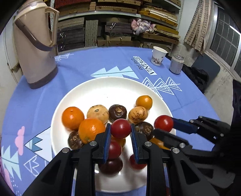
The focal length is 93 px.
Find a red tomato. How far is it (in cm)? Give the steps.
Pixel: (120, 129)
Edge pixels: (110, 129), (131, 129)
Apparent size = 131 − 110 = 21 px
Real size ≈ 2.5 cm
Depth = focal length × real size / apparent size = 93 × 2.5 / 21 = 11.1 cm
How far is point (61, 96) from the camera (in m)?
0.233
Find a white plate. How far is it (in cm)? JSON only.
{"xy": [105, 81], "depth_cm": 24.3}
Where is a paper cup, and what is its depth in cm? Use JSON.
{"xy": [158, 55], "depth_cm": 37.0}
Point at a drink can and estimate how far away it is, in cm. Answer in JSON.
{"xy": [176, 63], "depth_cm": 34.5}
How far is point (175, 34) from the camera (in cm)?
102.5
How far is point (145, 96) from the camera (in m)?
0.199
